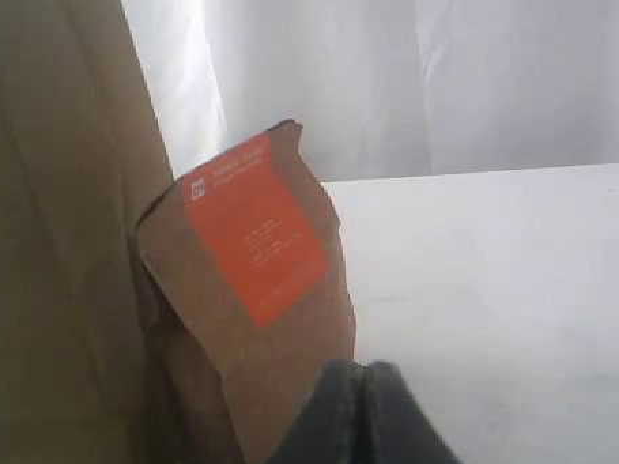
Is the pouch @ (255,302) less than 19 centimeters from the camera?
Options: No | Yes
No
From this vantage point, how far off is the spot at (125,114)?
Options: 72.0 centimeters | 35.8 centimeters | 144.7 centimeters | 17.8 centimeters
35.8 centimeters
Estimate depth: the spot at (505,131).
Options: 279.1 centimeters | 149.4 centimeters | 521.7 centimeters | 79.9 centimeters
79.9 centimeters
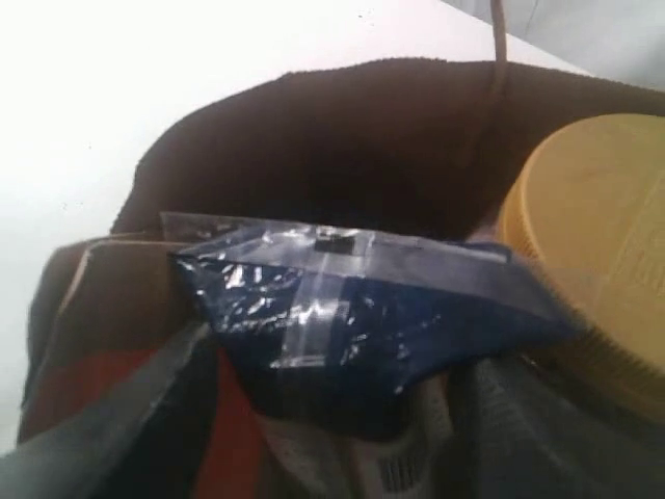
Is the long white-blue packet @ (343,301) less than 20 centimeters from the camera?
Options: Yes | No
Yes
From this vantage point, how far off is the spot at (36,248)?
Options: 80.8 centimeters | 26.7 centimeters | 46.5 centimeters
46.5 centimeters
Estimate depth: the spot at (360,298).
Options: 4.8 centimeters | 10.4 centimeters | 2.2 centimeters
10.4 centimeters
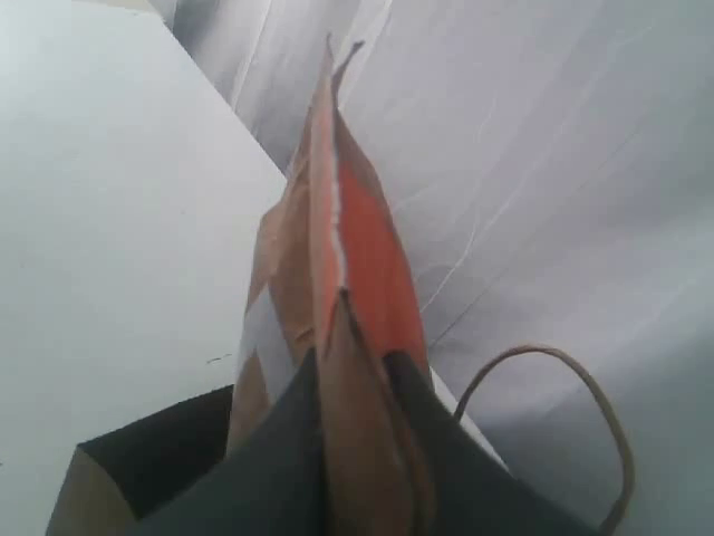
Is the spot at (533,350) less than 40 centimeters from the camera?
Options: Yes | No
No
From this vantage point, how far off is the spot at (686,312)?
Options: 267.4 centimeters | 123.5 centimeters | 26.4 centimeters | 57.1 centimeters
57.1 centimeters
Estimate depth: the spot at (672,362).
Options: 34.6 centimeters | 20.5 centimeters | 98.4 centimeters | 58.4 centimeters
58.4 centimeters
